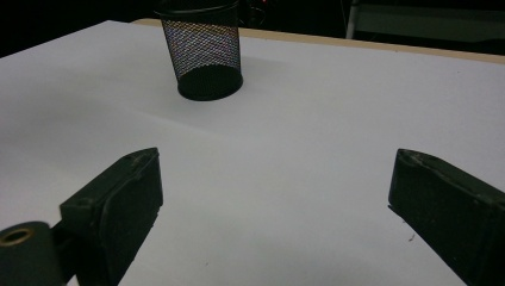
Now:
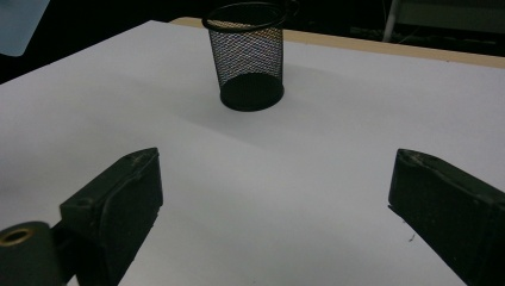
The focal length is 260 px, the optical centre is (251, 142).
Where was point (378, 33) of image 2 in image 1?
hidden
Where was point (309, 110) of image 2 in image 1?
[268, 98]
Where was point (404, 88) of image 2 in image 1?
[359, 76]
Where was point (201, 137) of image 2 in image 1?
[157, 128]
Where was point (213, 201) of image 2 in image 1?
[167, 189]
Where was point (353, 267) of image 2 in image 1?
[311, 242]
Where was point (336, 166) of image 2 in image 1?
[294, 147]
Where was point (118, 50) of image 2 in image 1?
[70, 48]
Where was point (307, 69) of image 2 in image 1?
[267, 61]
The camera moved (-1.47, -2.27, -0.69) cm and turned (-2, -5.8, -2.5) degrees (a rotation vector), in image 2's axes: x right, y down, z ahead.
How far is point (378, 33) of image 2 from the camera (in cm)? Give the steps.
Match in image 1: hidden, so can't triangulate
Depth ≈ 181.7 cm
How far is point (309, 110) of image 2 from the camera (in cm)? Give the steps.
Match in image 1: (268, 98)
Lens distortion: small
With the camera's turn undone = (268, 98) rotated by (2, 5.8, 2.5) degrees = (297, 89)
Disparity in y = 89 − 110 = -21 px
Pixels from centre = 89 − 142 = -53 px
Depth = (focal length × move down − pixels from centre × move ahead) / disparity = (260 × (-2.27) − (-53) × (-0.69)) / (-21) = (-590.2 − 36.57) / (-21) = -626.77 / (-21) = 29.8 cm
